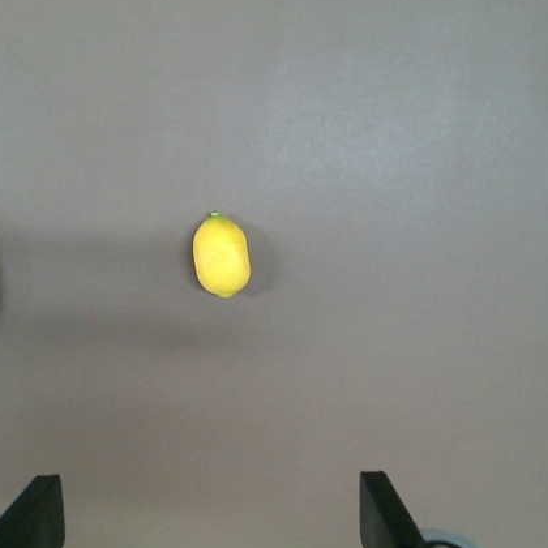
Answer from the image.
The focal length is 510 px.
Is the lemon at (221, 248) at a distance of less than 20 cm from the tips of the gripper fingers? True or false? false
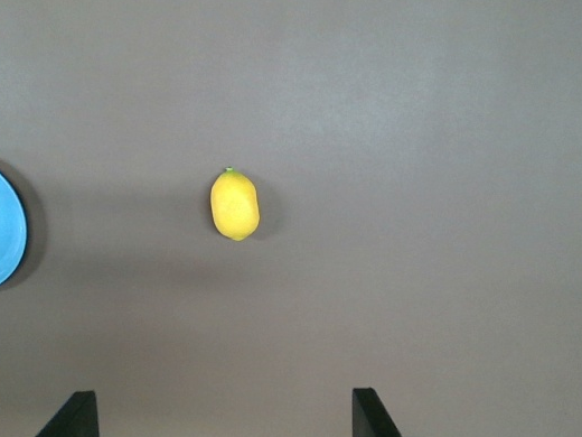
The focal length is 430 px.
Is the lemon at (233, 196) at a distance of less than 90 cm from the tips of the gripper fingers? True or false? true
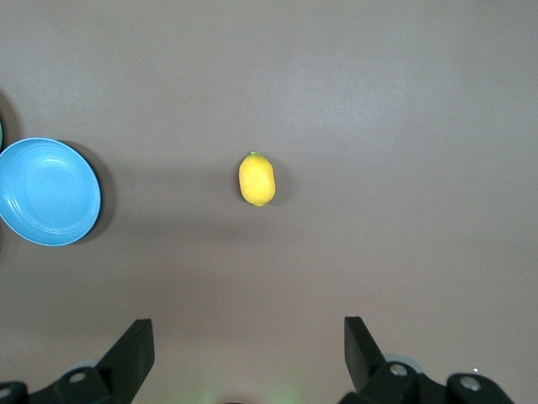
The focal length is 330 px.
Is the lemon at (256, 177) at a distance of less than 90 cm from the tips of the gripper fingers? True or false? true
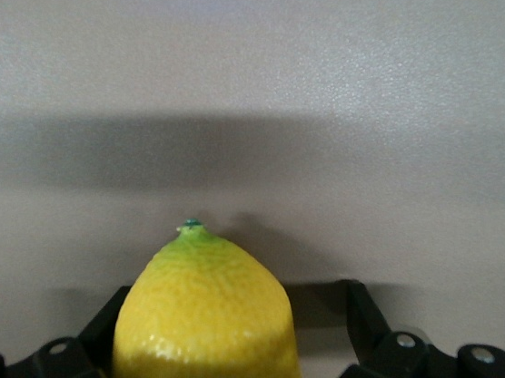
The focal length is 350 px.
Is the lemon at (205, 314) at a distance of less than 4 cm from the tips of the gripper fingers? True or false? false
